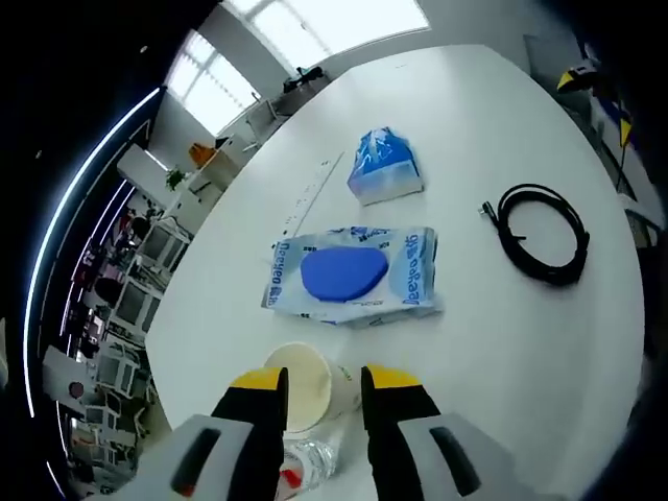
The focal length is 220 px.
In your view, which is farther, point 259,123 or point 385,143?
point 259,123

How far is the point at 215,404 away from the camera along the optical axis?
278mm

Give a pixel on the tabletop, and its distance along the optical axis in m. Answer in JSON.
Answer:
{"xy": [491, 344], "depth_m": 0.152}

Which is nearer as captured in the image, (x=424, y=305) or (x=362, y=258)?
(x=424, y=305)

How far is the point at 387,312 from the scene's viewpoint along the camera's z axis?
0.690ft

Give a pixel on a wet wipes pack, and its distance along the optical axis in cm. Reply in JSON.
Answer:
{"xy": [353, 273], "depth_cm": 25.3}

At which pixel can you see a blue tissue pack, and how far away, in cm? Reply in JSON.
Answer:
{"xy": [386, 167], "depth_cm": 27.8}

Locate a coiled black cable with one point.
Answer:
(543, 232)

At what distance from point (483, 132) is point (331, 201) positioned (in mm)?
321

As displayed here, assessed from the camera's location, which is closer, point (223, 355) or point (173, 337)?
point (223, 355)

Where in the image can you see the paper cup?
[308,384]

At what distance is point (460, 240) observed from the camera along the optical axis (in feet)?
0.718

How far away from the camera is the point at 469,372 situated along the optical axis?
5.97 inches

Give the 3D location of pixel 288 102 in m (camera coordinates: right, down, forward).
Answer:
(-0.489, -1.875, 2.019)

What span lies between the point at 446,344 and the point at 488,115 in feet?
1.476

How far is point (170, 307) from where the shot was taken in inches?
22.44

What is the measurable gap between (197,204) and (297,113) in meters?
2.174

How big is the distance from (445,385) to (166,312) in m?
0.776

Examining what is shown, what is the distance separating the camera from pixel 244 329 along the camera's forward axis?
1.079ft

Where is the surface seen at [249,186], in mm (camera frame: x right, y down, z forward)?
(-270, -263, 671)

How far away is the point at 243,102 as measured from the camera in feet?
8.657

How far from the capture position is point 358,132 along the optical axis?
0.484 metres
